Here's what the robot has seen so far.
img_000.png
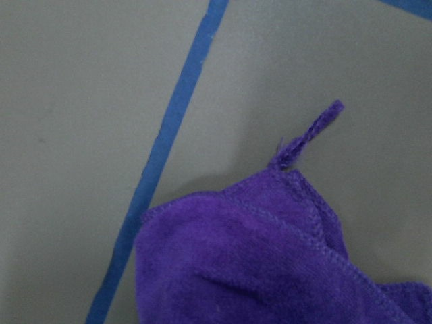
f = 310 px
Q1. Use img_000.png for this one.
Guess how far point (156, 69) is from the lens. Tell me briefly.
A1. Somewhere near 168 mm.

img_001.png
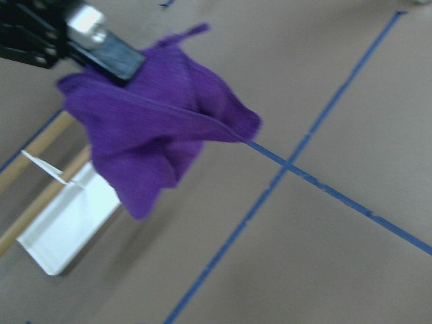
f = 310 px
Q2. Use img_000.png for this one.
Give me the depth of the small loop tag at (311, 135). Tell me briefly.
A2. Looks like 166 mm.

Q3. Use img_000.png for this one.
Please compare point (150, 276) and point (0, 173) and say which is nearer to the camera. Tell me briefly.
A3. Closer: point (150, 276)

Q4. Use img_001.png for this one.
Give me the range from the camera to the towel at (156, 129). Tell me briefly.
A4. 224 mm.

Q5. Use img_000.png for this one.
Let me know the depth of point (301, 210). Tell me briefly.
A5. Roughly 151 mm from the viewpoint.

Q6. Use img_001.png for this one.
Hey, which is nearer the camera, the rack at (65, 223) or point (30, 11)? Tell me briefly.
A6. Going with point (30, 11).

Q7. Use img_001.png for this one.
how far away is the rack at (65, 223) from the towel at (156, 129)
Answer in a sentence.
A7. I get 345 mm.

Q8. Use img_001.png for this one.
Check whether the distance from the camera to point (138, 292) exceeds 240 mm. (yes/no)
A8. yes

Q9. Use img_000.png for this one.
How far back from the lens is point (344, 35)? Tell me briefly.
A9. Roughly 165 mm from the viewpoint.

